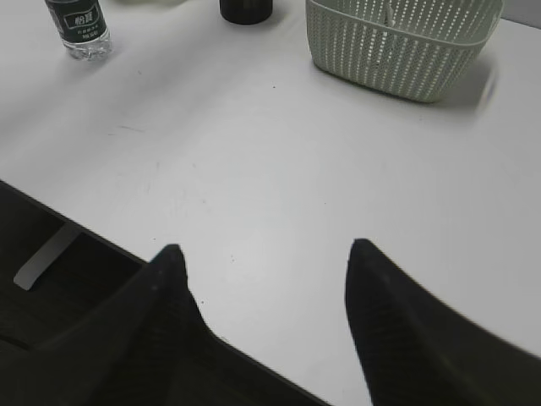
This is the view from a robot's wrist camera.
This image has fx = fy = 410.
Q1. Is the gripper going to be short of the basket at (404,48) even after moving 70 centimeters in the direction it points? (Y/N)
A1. N.

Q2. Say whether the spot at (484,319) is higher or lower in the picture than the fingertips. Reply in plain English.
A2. In the picture, the spot at (484,319) appears lower than the fingertips.

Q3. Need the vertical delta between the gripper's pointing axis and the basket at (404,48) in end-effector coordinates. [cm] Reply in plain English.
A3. Moving 2.4 centimeters up aligns it.

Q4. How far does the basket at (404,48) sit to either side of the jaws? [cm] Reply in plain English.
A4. Around 15.0 centimeters to the right.

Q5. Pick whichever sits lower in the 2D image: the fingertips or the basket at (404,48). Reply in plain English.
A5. In the 2D image, the fingertips appear lower than the basket at (404,48).

